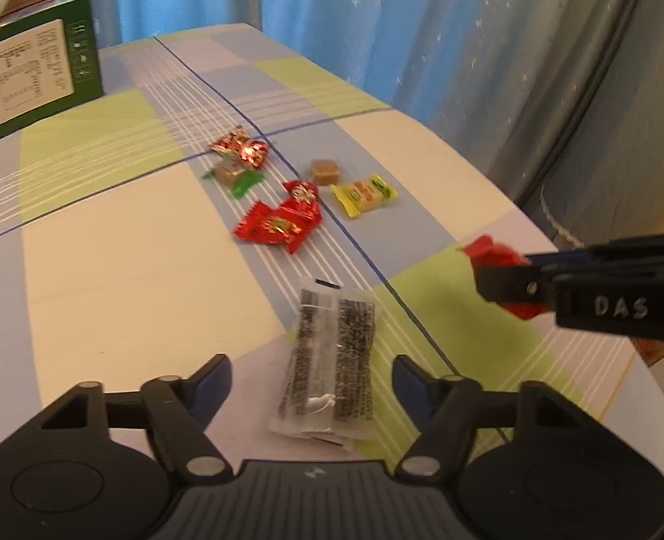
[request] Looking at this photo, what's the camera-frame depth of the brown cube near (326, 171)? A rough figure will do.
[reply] 277 mm
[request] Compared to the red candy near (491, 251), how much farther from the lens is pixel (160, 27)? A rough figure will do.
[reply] 380 mm
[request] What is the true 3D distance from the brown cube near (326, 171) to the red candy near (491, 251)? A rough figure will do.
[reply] 149 mm
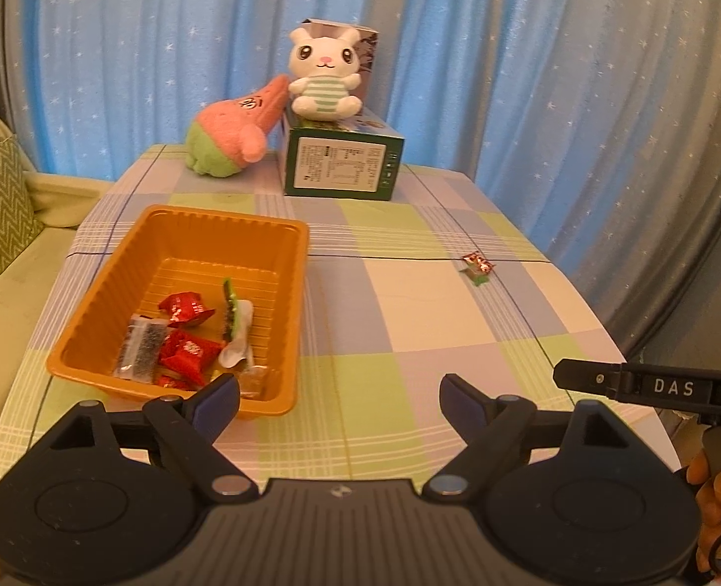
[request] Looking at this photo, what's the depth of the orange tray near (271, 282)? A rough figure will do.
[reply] 452 mm
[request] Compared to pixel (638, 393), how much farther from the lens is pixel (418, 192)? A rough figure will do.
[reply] 606 mm
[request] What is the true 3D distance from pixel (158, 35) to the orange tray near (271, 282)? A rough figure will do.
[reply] 850 mm
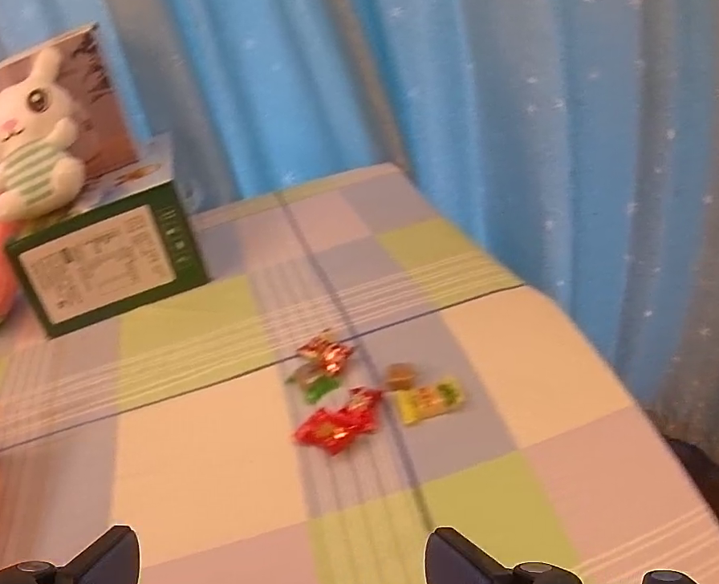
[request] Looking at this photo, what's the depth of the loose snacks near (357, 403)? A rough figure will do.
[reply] 428 mm
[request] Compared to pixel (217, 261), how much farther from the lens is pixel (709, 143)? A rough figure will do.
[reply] 185 mm
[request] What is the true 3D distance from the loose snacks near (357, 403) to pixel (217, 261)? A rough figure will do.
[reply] 337 mm
